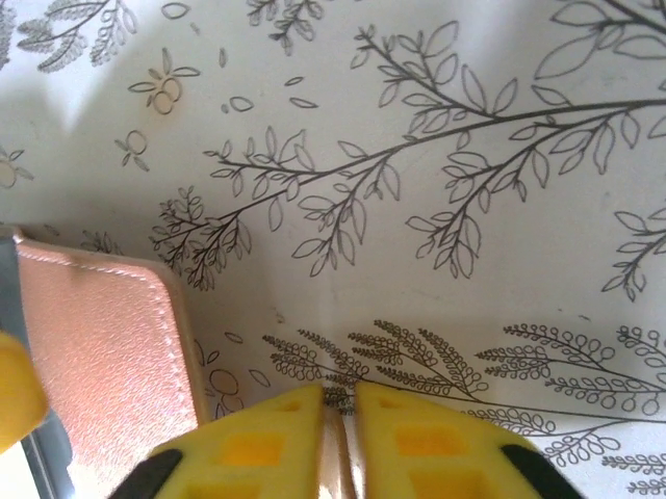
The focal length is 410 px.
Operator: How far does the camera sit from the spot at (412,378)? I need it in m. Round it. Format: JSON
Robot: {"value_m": 0.09}
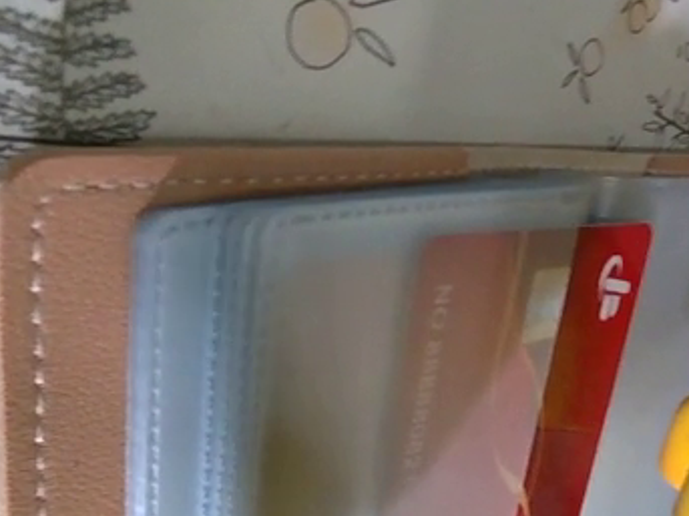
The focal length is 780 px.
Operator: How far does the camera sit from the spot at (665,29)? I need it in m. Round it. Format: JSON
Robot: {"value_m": 0.13}
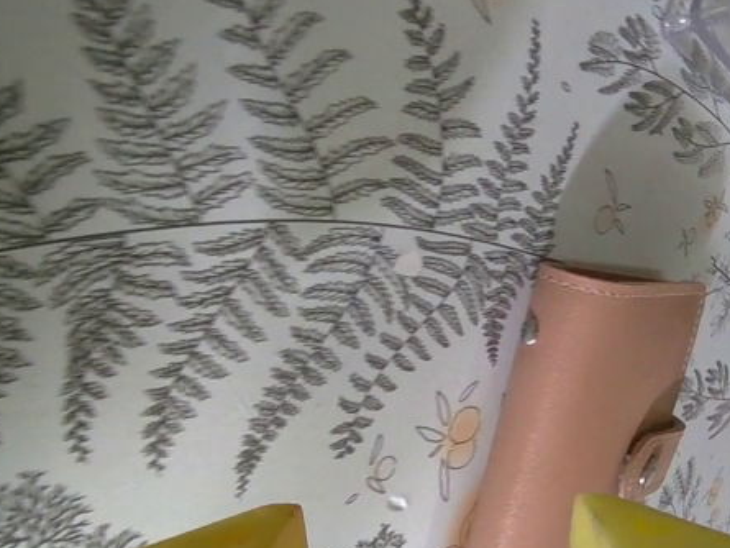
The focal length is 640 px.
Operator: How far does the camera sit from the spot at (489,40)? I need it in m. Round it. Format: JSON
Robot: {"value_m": 0.13}
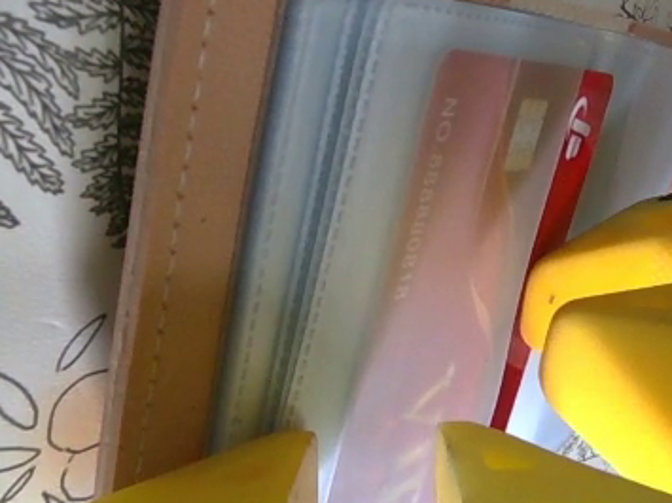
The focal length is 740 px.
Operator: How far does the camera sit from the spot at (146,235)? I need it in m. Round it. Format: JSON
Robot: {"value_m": 0.07}
